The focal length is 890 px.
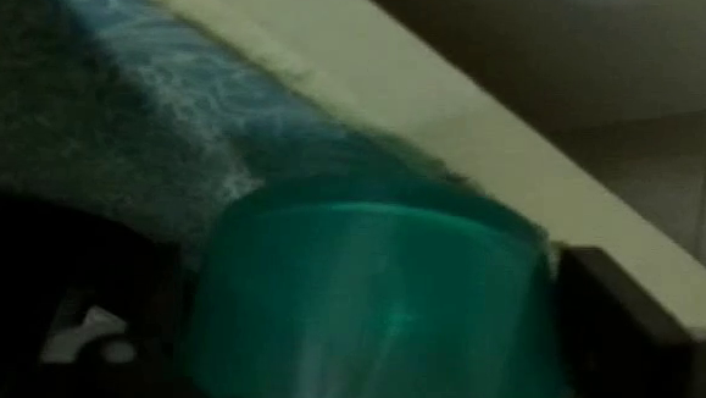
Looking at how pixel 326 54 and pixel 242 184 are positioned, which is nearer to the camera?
pixel 326 54

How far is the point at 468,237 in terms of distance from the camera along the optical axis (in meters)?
0.152

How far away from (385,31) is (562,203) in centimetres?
6.4

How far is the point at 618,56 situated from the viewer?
0.312m

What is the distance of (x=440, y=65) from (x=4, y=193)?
0.583 ft

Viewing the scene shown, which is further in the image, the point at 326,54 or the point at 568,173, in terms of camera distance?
the point at 568,173

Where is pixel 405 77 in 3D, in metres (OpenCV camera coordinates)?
(0.009, -0.022, 0.166)

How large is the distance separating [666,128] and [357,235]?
0.298m

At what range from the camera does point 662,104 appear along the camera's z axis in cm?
33.6

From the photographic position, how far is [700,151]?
40.0 cm

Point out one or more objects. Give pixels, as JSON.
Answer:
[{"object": "teal see-through cup", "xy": [382, 346]}]

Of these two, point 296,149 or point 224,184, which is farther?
point 224,184

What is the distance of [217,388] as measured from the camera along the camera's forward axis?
0.471 ft

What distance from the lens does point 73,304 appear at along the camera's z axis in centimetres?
28.5

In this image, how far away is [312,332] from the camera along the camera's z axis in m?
0.143

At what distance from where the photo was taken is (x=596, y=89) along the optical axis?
1.103 ft

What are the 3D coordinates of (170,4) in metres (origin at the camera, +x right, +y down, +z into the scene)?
(-0.028, -0.030, 0.133)

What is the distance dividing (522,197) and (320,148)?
1.76 inches
